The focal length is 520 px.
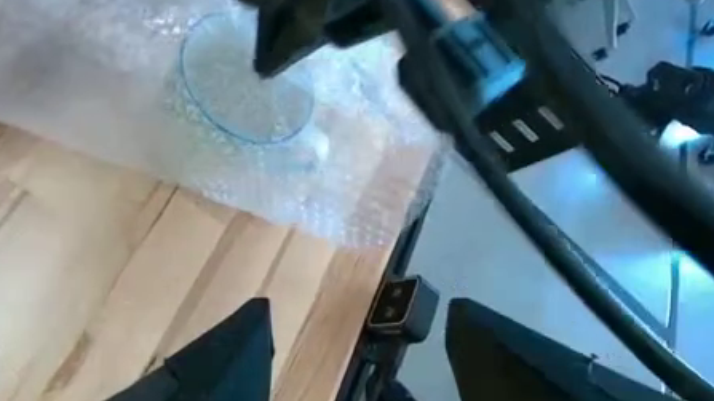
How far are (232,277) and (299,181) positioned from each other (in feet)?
0.338

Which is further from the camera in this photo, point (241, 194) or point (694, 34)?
point (694, 34)

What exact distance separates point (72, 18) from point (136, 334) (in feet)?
0.746

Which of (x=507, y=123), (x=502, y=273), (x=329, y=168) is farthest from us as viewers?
(x=502, y=273)

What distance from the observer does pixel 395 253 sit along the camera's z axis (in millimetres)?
468

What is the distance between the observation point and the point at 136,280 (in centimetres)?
32.9

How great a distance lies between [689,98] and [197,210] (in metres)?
0.589

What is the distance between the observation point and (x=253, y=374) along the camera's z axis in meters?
0.081

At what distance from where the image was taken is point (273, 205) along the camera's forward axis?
40.8 centimetres

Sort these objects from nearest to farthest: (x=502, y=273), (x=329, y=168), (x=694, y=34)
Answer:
1. (x=329, y=168)
2. (x=502, y=273)
3. (x=694, y=34)

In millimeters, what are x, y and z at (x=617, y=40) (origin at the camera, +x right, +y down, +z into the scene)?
(1246, -764, 2632)

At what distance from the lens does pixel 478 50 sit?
0.195m

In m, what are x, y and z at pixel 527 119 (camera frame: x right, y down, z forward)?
(0.232, -0.110, 0.737)

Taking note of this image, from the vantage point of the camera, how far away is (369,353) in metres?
0.411

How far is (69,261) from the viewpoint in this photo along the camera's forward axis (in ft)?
1.014

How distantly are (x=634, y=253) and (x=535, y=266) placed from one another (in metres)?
0.658

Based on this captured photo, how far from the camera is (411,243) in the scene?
0.483 metres

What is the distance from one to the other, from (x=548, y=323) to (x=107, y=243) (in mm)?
1719

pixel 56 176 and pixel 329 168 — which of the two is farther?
pixel 329 168

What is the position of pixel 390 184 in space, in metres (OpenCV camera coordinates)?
(0.030, -0.014, 0.489)

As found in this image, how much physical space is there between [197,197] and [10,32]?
0.531ft

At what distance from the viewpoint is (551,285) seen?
1.858m

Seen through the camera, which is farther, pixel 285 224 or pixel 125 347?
pixel 285 224
